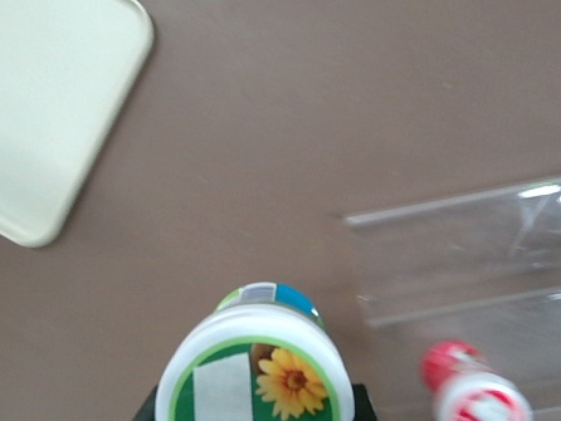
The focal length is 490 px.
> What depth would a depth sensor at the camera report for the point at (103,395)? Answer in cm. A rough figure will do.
51 centimetres
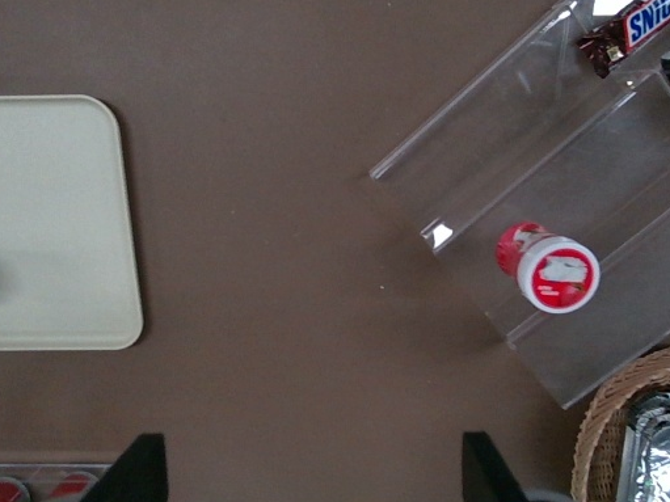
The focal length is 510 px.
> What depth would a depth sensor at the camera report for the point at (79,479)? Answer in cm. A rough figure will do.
59 centimetres
